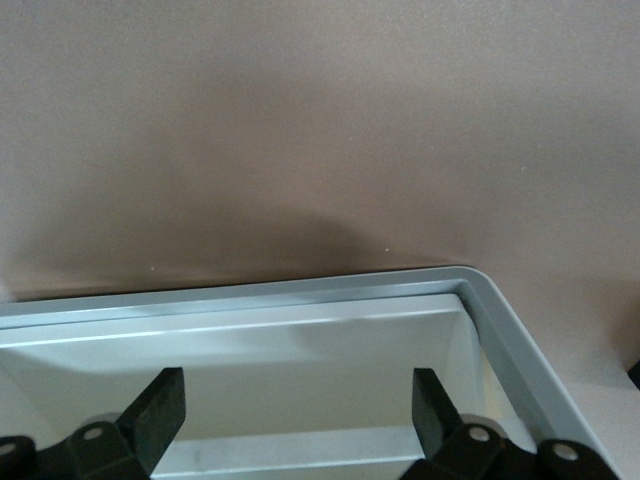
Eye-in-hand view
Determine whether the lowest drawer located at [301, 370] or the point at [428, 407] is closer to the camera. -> the point at [428, 407]
